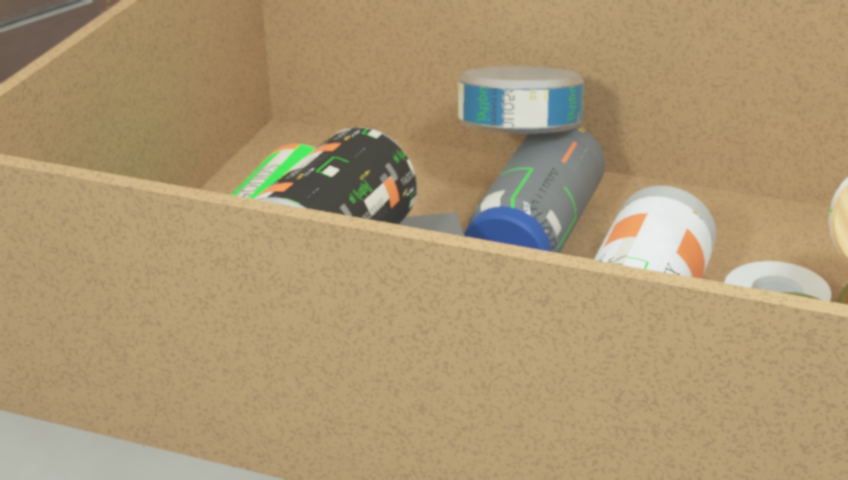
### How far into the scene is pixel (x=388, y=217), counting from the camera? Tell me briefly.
Measured from the camera, pixel (x=388, y=217) is 833 mm away.

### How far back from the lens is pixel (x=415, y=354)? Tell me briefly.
The depth of pixel (x=415, y=354) is 723 mm.

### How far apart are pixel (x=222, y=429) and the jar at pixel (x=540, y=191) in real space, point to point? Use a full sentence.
Pixel (x=222, y=429) and the jar at pixel (x=540, y=191) sit about 270 mm from each other.

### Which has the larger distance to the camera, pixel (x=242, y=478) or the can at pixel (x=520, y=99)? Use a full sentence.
Checking pixel (x=242, y=478) against the can at pixel (x=520, y=99), the farther from the camera turns out to be the can at pixel (x=520, y=99).

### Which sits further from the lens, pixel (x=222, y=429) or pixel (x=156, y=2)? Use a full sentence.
As for pixel (x=156, y=2) and pixel (x=222, y=429), the farther away is pixel (x=156, y=2).

